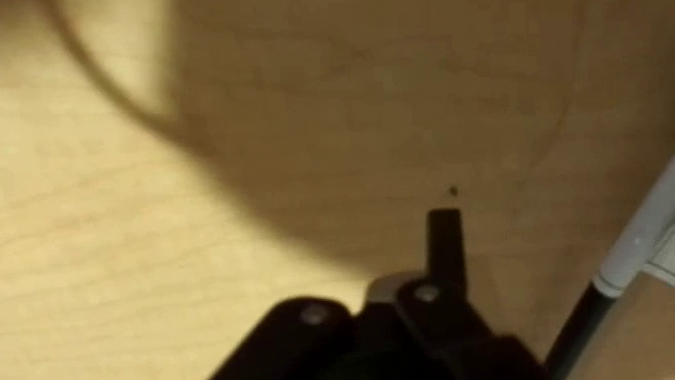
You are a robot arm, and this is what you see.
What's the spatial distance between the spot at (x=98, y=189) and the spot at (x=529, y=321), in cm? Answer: 13.0 cm.
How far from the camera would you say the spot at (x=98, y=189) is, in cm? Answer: 22.0 cm.
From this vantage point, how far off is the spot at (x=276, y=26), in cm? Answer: 17.7 cm.
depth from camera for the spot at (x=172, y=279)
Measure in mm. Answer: 234 mm.
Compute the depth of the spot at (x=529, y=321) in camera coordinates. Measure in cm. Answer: 20.8 cm.
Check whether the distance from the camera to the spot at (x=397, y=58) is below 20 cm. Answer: Yes.
